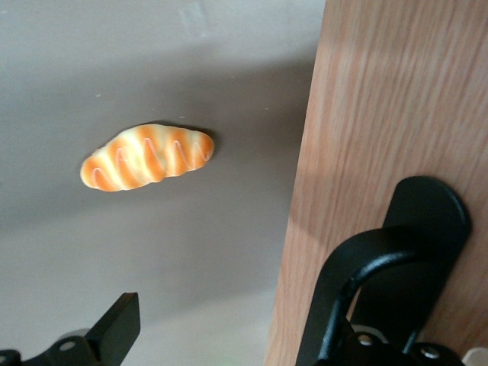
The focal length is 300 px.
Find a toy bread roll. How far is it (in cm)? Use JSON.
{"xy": [146, 154], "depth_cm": 29.1}
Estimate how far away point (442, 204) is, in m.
0.104
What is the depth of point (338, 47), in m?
0.150
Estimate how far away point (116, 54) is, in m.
0.278
